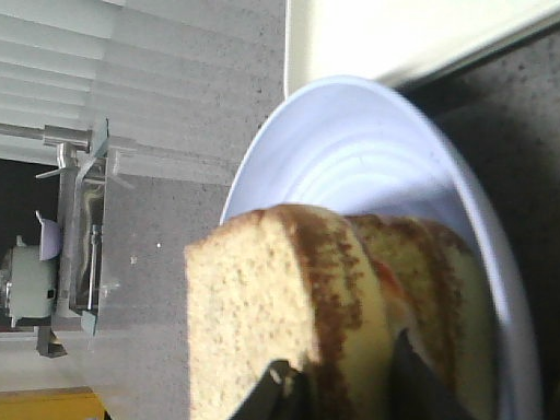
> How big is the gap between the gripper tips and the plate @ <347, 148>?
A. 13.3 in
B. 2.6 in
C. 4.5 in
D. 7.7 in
C
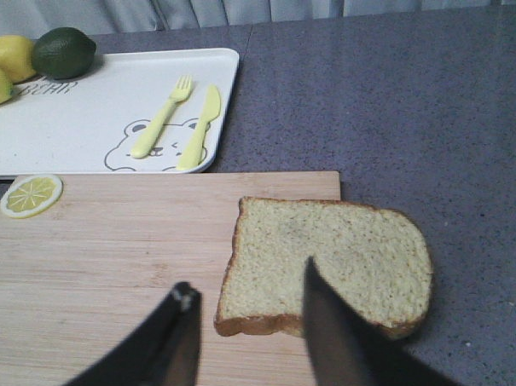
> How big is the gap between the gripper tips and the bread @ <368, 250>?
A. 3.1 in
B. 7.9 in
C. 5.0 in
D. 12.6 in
B
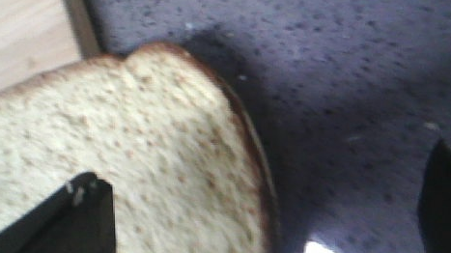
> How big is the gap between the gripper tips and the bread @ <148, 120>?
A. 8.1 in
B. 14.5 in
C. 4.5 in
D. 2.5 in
D
